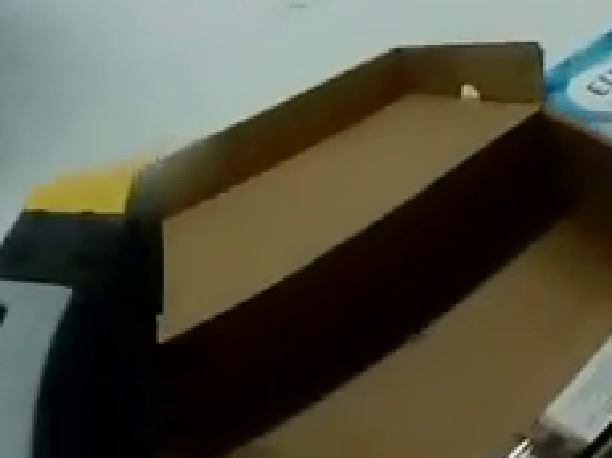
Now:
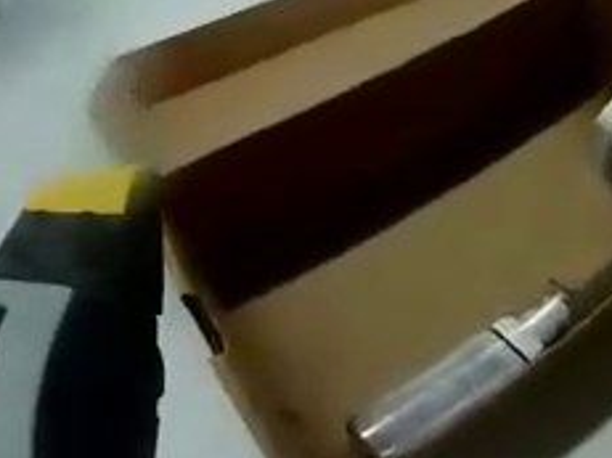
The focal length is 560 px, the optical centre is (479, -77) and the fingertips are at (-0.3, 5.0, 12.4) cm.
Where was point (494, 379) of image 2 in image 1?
out of view
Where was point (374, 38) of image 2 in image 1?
[314, 184]
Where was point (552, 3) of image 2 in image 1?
[499, 150]
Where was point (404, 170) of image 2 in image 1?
[358, 327]
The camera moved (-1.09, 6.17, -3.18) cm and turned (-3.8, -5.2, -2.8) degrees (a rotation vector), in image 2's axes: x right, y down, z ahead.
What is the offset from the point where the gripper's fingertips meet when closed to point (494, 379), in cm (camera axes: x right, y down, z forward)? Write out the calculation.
Same point in image 1: out of view, so can't triangulate
Estimated depth ≈ 17.7 cm
Right of the camera ≈ 0.6 cm
Down from the camera ≈ 19.1 cm
Offset = (right, down, depth) − fingertips = (0.6, 19.1, 17.7) − (-0.3, 5.0, 12.4) = (0.9, 14.1, 5.3) cm
Would the fingertips close on that exact spot? no
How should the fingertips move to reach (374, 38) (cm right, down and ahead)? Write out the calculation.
Same point in image 1: (314, 184)
Lens distortion: too large to triangulate
Estimated depth ≈ 34.8 cm
Right of the camera ≈ -6.7 cm
Down from the camera ≈ 7.3 cm
Offset = (right, down, depth) − fingertips = (-6.7, 7.3, 34.8) − (-0.3, 5.0, 12.4) = (-6.4, 2.3, 22.4) cm
Would the fingertips close on that exact spot? no
